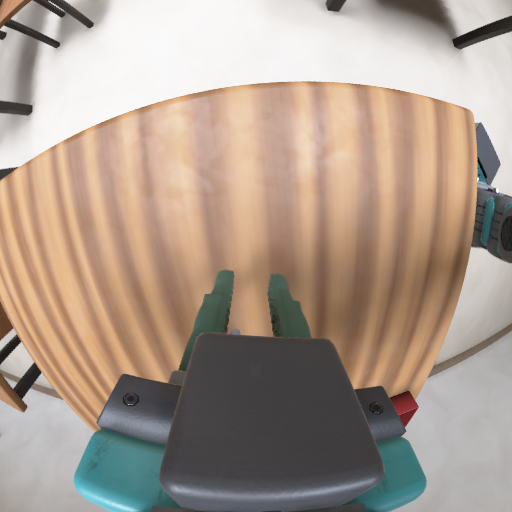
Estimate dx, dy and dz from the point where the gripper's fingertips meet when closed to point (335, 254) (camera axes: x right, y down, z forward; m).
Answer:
(0.083, -0.021, 0.056)

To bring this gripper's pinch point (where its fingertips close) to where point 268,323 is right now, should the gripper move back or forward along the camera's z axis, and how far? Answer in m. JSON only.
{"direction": "forward", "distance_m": 0.083}

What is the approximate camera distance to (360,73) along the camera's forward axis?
726 mm

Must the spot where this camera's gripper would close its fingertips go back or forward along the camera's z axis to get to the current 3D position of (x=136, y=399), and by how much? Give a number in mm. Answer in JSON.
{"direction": "back", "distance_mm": 120}

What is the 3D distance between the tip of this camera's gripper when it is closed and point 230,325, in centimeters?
10.4

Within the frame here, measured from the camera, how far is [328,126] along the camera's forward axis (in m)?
0.18

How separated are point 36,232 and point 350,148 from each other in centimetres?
37.3

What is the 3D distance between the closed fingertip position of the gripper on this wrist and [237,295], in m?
0.07

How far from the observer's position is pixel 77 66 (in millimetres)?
630

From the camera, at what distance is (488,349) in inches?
51.22

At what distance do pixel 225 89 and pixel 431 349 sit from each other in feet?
1.50

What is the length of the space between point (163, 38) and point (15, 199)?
0.99m

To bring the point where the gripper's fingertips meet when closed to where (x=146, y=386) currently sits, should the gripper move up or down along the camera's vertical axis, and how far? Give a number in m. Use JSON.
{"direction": "down", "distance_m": 0.017}

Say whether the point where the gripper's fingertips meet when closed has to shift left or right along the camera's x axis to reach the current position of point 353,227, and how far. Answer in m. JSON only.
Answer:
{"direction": "right", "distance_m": 0.099}

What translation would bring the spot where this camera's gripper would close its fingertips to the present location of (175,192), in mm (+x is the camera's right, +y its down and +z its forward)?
(-70, -77, 30)

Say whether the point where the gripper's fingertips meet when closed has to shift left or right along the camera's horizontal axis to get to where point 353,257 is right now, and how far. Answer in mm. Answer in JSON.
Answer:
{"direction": "right", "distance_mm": 104}

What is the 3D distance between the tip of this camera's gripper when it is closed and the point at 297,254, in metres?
0.07

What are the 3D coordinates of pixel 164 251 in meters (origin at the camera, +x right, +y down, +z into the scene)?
(-0.090, -0.004, 0.217)

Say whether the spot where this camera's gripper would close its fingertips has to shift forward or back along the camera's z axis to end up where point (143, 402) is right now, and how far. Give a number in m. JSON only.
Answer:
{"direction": "back", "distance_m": 0.121}

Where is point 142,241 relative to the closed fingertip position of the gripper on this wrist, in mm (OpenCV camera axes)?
(-109, -34, 45)
